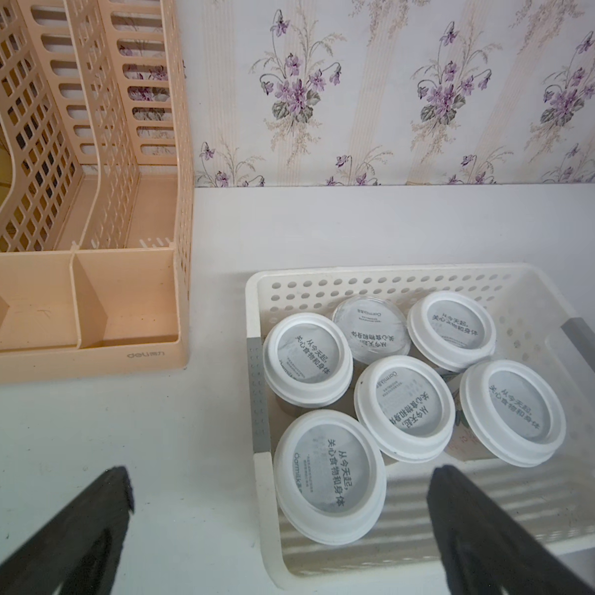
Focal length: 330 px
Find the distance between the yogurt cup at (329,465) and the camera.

It's roughly 216 millimeters from the lens.

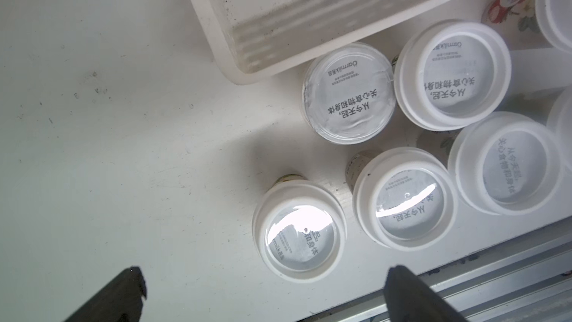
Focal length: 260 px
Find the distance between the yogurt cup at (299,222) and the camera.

It's roughly 183 millimeters from the lens.

